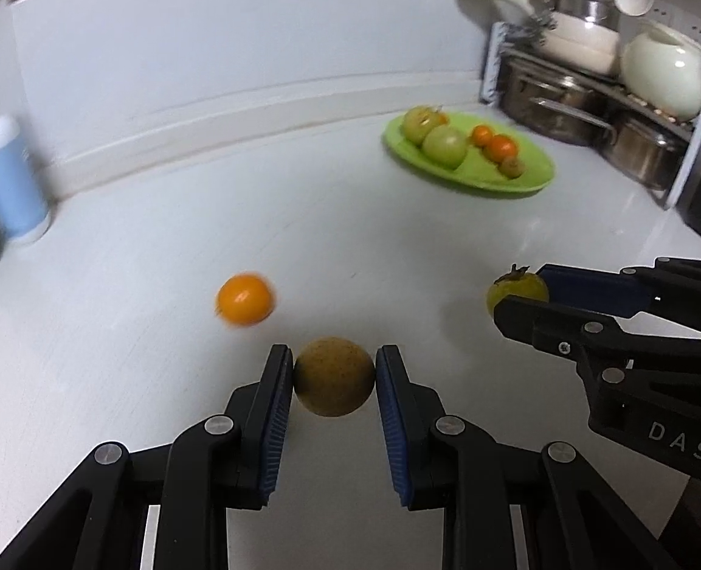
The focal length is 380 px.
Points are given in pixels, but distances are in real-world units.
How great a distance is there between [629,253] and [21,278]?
618 mm

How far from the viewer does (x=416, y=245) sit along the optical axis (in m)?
0.310

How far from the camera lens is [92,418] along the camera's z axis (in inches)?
7.02

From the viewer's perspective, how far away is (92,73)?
287 millimetres

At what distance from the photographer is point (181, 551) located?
43 millimetres

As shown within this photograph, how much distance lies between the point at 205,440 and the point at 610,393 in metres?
0.099

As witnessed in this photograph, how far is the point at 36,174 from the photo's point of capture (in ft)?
0.993

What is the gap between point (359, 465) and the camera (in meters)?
0.181

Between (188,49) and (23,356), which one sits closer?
(23,356)

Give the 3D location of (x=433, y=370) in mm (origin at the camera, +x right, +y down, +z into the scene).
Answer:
(52, 54, 226)

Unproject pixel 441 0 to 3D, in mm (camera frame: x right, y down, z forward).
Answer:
(152, -447, 456)

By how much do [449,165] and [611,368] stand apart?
34.1cm

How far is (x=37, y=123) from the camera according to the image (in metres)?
0.278

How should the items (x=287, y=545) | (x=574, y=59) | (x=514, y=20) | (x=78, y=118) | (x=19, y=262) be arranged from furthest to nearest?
(x=514, y=20) > (x=574, y=59) > (x=78, y=118) > (x=19, y=262) > (x=287, y=545)

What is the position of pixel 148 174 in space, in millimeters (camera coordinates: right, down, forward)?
(-235, -126, 377)

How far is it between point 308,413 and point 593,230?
1.165ft

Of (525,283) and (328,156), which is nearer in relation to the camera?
(525,283)

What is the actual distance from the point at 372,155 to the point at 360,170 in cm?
4.2

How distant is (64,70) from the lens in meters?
0.262

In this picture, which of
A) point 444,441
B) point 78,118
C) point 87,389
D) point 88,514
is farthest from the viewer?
point 78,118

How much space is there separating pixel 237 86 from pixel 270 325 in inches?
12.81

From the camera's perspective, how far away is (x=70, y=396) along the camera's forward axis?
0.605ft
